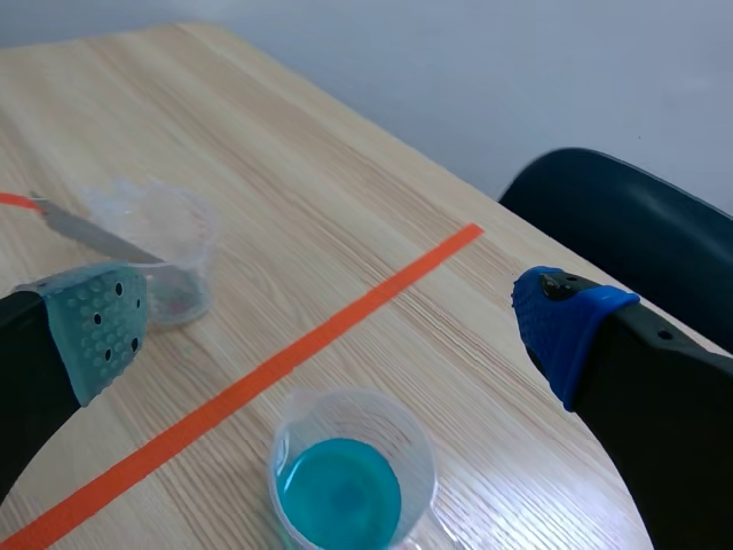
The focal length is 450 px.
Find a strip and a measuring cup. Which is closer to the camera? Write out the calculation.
Strip: at (54, 524), depth ≈ 27.3 cm
Measuring cup: at (166, 220), depth ≈ 38.5 cm
Compare the depths: 27.3 < 38.5
Answer: strip
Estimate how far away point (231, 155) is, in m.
0.554
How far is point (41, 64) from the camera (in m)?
0.626
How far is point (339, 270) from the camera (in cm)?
45.3
